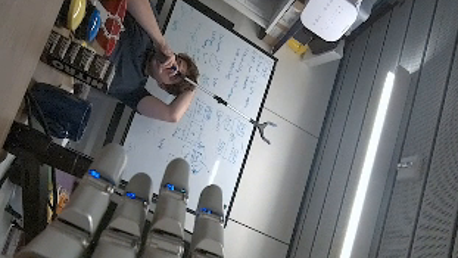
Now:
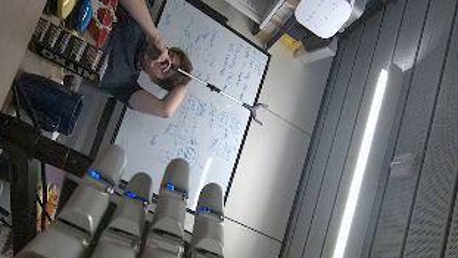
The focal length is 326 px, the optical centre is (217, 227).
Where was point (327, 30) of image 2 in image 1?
[333, 33]
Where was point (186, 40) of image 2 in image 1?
[193, 46]
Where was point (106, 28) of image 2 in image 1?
[114, 37]
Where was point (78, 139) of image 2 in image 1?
[87, 145]
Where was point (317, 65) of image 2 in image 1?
[323, 68]
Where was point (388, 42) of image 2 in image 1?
[394, 44]
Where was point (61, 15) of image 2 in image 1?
[70, 27]
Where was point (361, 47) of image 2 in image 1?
[368, 50]
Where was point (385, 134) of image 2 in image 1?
[391, 137]
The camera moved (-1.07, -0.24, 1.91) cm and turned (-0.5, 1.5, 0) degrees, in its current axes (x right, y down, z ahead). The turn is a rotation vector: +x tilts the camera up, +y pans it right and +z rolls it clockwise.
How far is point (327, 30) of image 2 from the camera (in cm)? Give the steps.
Same point in image 1: (333, 33)
Lens distortion: small, but non-square pixels can throw off triangulation
Estimated depth ≈ 206.5 cm
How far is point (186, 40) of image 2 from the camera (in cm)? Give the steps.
Same point in image 1: (193, 46)
Lens distortion: small, but non-square pixels can throw off triangulation
Estimated depth ≈ 209.1 cm
